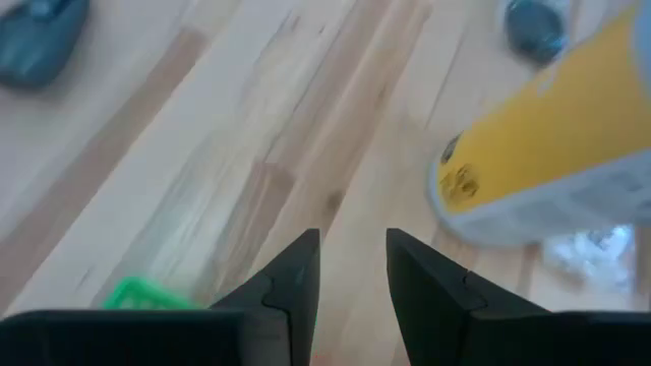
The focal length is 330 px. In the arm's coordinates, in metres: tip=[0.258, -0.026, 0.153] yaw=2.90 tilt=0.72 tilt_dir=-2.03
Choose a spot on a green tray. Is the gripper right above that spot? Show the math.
Green tray: at (138, 295)
Where the gripper would land: (302, 279)
Offset right in the picture ≈ -0.103 m
Offset up in the picture ≈ -0.015 m
Picture right, in the arm's axes = (cos(yaw), sin(yaw)) = (cos(2.90), sin(2.90)) = (-0.971, 0.239)
Picture up, in the arm's axes = (-sin(yaw), cos(yaw)) = (-0.239, -0.971)
Move = offset right × picture right + offset up × picture up = -0.103 × (-0.971, 0.239) + (-0.015) × (-0.239, -0.971) = (0.104, -0.010) m
Target = tip + move = (0.258, -0.026) + (0.104, -0.010) = (0.362, -0.036) m
Length of the move = √(0.104² + (-0.010)²) = 0.104 m
Lined up (within 0.02 m)? 0.104 ≥ 0.02, so no
